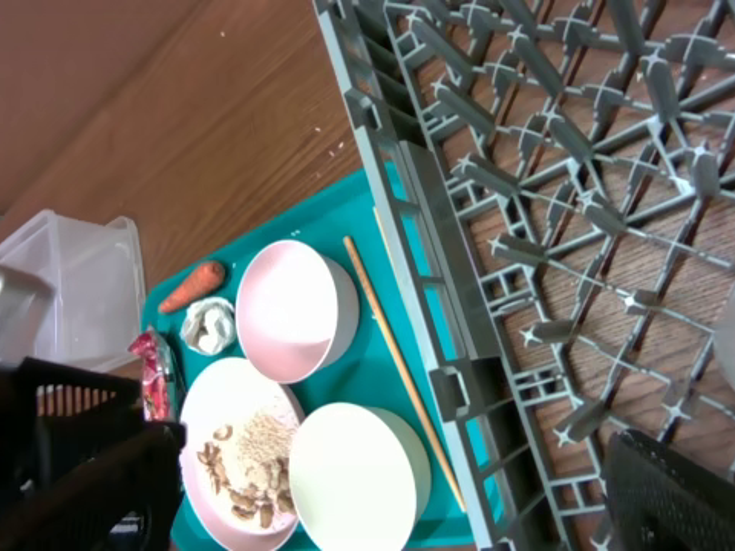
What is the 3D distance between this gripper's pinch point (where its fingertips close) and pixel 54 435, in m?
0.203

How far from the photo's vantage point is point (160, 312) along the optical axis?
1.990 ft

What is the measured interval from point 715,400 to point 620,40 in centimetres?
22.2

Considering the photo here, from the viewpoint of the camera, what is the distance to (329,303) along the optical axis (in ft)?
1.469

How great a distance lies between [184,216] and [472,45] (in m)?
0.393

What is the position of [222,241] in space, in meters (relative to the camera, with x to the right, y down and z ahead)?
(-0.159, -0.038, 0.558)

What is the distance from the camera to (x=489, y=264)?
35.9cm

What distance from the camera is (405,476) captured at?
350 mm

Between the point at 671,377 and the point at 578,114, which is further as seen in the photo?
the point at 578,114

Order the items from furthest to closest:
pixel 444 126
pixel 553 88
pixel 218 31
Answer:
pixel 218 31, pixel 444 126, pixel 553 88

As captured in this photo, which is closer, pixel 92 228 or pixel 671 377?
pixel 671 377

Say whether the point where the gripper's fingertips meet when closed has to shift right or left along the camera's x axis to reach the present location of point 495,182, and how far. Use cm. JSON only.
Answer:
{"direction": "right", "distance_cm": 7.6}

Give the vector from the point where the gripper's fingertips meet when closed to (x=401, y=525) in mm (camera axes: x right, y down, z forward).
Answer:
(20, 142, 255)

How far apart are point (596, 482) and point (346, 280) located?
234 mm

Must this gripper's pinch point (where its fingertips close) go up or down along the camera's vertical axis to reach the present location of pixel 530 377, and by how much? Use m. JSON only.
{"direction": "down", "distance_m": 0.035}

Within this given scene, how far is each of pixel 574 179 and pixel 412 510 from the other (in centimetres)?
24.8

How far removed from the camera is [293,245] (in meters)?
0.423

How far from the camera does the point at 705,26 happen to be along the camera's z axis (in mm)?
274

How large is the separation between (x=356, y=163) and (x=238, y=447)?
0.297 meters

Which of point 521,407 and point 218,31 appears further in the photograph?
point 218,31

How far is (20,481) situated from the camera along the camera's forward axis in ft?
0.760

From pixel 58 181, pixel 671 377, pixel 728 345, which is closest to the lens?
pixel 728 345

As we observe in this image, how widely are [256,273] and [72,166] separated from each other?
0.522 meters

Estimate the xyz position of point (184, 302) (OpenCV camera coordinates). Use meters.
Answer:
(-0.202, 0.030, 0.561)

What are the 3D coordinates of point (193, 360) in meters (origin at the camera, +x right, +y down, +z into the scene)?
(-0.194, 0.095, 0.567)

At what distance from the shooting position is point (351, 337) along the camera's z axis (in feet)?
1.375

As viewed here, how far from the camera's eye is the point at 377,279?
42.5 cm
